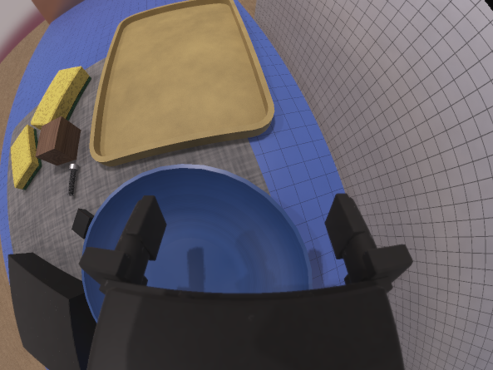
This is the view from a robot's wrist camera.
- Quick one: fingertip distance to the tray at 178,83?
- 18.2 centimetres
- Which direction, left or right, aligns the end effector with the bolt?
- left
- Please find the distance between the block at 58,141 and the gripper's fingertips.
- 21.5 centimetres
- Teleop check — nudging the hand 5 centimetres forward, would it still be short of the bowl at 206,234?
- no
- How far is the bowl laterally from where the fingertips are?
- left: 3.3 centimetres
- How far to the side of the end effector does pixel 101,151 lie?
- left: 15.7 centimetres
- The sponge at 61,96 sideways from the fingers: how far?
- left: 23.4 centimetres
